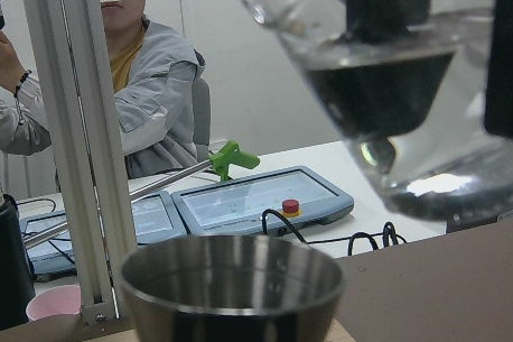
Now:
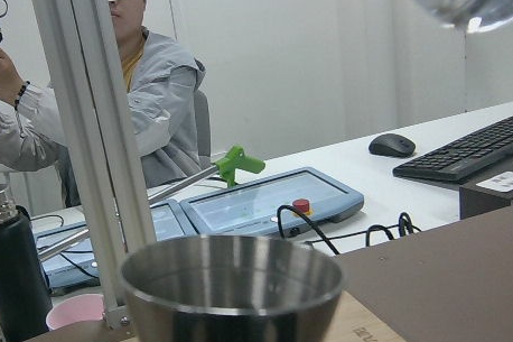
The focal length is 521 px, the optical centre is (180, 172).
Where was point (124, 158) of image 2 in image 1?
[108, 157]
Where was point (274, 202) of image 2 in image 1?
[265, 200]
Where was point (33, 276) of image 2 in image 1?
[15, 265]
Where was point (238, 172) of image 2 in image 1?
[231, 167]
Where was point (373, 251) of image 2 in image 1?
[354, 261]
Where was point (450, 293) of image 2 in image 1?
[422, 310]
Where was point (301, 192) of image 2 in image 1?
[293, 191]
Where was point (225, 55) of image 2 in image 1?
[231, 44]
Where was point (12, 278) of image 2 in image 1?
out of view
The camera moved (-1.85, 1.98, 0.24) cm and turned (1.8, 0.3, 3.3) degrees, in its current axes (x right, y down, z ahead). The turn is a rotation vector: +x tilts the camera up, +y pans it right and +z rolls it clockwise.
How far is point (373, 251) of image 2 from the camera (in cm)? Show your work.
Match in image 1: (354, 261)
Lens distortion: small
Corrected for the turn = (354, 261) rotated by (-1.8, -0.3, -3.3) degrees = (357, 268)
Shift in y = 268 − 251 = 17 px
Pixels from centre = 268 − 172 = 96 px
Depth = (focal length × move down − pixels from centre × move ahead) / shift = (521 × 1.98 − 96 × 0.24) / 17 = (1031.58 − 23.04) / 17 = 1008.54 / 17 = 59.3 cm
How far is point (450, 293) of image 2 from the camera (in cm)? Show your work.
Match in image 1: (422, 310)
Lens distortion: small
Corrected for the turn = (422, 310) rotated by (-1.8, -0.3, -3.3) degrees = (429, 313)
Shift in x = 429 − 450 = -21 px
Pixels from centre = 429 − 180 = 249 px
Depth = (focal length × move right − pixels from centre × move ahead) / shift = (521 × (-1.85) − 249 × 0.24) / (-21) = (-963.85 − 59.76) / (-21) = -1023.61 / (-21) = 48.7 cm
